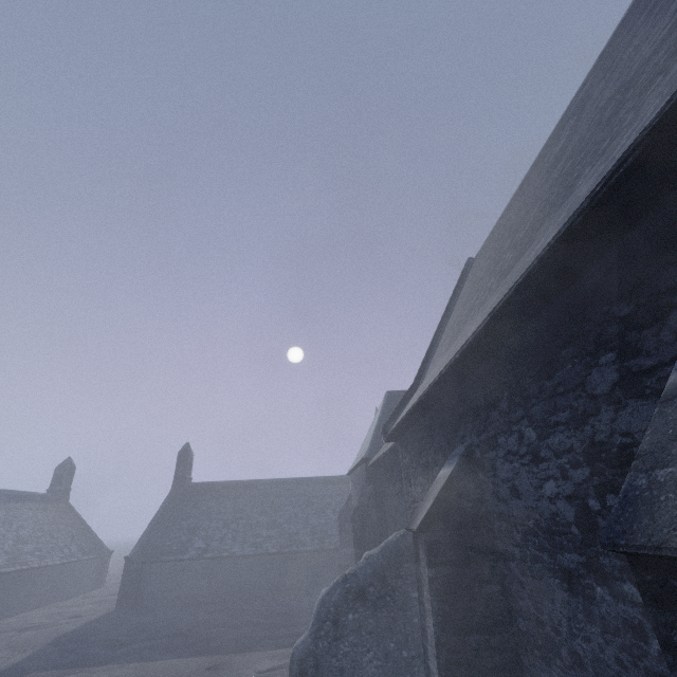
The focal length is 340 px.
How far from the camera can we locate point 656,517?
140 centimetres

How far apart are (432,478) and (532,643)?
326cm

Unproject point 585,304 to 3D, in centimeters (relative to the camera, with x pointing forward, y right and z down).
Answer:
(308, 225, -31)

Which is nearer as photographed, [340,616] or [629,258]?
[629,258]

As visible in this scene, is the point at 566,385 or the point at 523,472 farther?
the point at 523,472

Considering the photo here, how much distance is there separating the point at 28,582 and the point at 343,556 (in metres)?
26.0

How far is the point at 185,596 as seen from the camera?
25734 mm

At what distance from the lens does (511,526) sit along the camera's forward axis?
4285 millimetres

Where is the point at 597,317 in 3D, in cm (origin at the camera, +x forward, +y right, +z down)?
(296, 226, -18)

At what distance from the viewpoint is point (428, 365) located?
1061 cm

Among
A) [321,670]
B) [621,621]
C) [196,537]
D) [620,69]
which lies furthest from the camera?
[196,537]

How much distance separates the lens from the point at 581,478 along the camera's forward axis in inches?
124

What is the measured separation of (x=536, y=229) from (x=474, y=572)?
5.05 metres

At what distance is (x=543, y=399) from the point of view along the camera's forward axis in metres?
3.66

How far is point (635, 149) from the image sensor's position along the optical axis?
6.82 feet

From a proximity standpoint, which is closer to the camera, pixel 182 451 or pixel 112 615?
pixel 112 615

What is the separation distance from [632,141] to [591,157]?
2.64 metres

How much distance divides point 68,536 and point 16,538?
21.8 ft

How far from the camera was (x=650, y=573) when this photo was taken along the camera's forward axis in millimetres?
1431

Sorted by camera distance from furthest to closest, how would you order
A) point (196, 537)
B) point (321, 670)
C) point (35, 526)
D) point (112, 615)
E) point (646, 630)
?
point (35, 526), point (196, 537), point (112, 615), point (321, 670), point (646, 630)

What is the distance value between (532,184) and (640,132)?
6.58 meters

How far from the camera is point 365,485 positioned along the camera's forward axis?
55.4ft

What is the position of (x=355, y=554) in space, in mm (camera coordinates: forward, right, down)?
(14758, 761, 9431)
